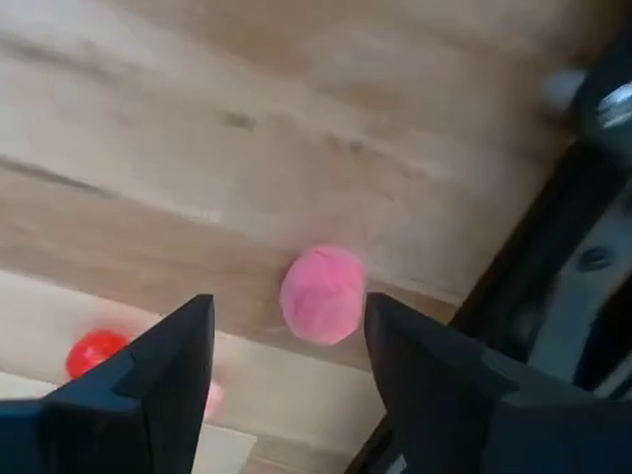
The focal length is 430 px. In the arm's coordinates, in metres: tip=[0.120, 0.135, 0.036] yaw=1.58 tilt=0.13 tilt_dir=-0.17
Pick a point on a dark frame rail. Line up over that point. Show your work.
Dark frame rail: at (562, 283)
Going straight down, the gripper lands at: (287, 222)
Error right in the image: about 0.088 m
Error up in the image: about -0.009 m
Image right, in the arm's axes = (cos(yaw), sin(yaw)) = (cos(1.58), sin(1.58)) = (-0.009, 1.000)
Image up, in the arm's axes = (-sin(yaw), cos(yaw)) = (-1.000, -0.009)
Move = error right * image right + error up * image up = 0.088 * (-0.009, 1.000) + (-0.009) * (-1.000, -0.009) = (0.008, 0.088) m
Target = tip + move = (0.120, 0.135) + (0.008, 0.088) = (0.128, 0.223) m
Length of the move = sqrt(0.008^2 + 0.088^2) = 0.088 m
Already lined up (within 0.02 m)? 0.088 >= 0.02, so no
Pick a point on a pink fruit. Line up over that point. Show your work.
Pink fruit: at (323, 292)
Going straight down, the gripper lands at: (287, 222)
Error right in the image: about 0.014 m
Error up in the image: about -0.022 m
Image right, in the arm's axes = (cos(yaw), sin(yaw)) = (cos(1.58), sin(1.58)) = (-0.009, 1.000)
Image up, in the arm's axes = (-sin(yaw), cos(yaw)) = (-1.000, -0.009)
Move = error right * image right + error up * image up = 0.014 * (-0.009, 1.000) + (-0.022) * (-1.000, -0.009) = (0.022, 0.014) m
Target = tip + move = (0.120, 0.135) + (0.022, 0.014) = (0.142, 0.149) m
Length of the move = sqrt(0.022^2 + 0.014^2) = 0.026 m
Already lined up (within 0.02 m)? 0.026 >= 0.02, so no
